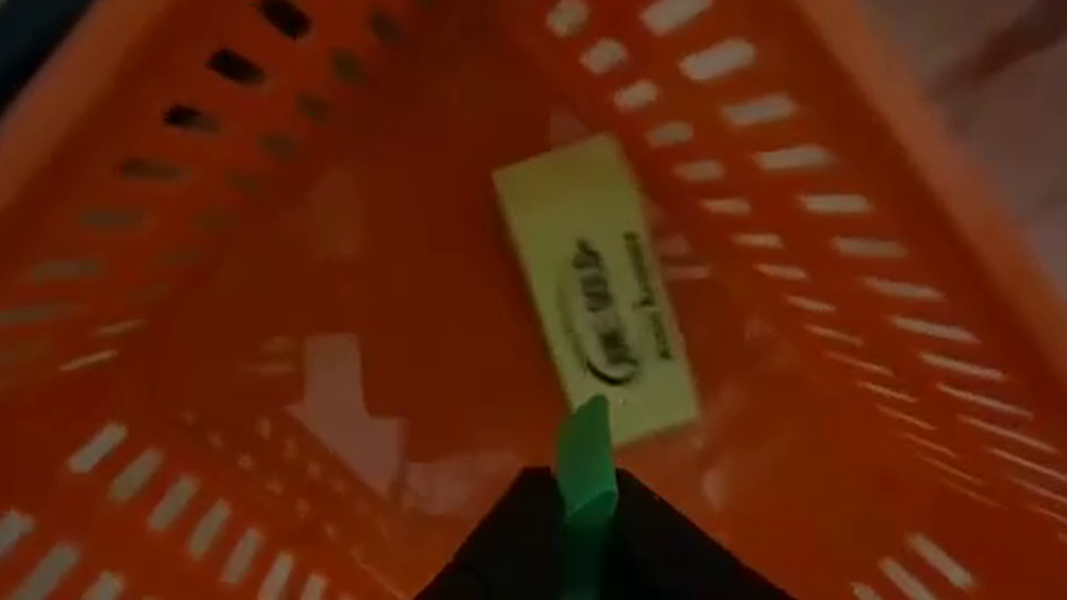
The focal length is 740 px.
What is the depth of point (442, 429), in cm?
12.6
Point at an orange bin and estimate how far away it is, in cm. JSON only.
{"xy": [180, 399], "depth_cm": 12.0}
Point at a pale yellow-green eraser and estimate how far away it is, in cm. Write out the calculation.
Location: (567, 193)
Edges: (555, 153), (649, 434)
Size in the image = √((649 - 555)² + (434 - 153)²) = 296 px
True size ≈ 4.8 cm
Distance = focal length × true size / size in the image = 740 × 4.8 / 296 = 12.0 cm
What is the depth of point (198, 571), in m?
0.112
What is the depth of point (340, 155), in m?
0.110
